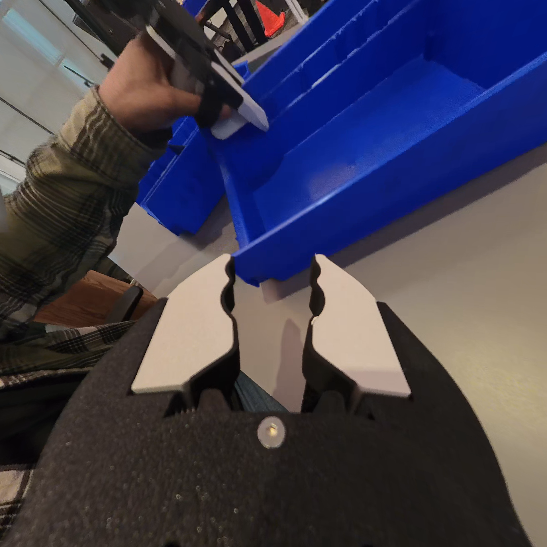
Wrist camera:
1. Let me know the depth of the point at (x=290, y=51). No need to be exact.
26 centimeters
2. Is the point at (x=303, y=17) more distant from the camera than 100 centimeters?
No
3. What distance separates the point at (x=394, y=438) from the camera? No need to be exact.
5 centimeters
